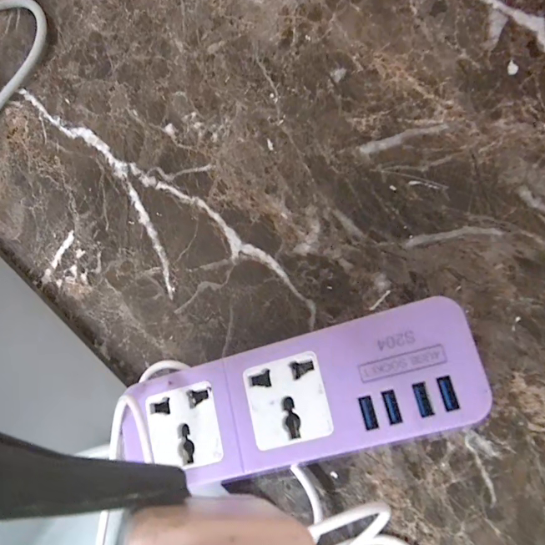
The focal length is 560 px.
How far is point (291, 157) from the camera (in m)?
0.309
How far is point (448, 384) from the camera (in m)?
0.221
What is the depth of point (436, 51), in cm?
28.4
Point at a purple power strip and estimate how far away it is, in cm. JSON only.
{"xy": [374, 381], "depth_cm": 23.1}
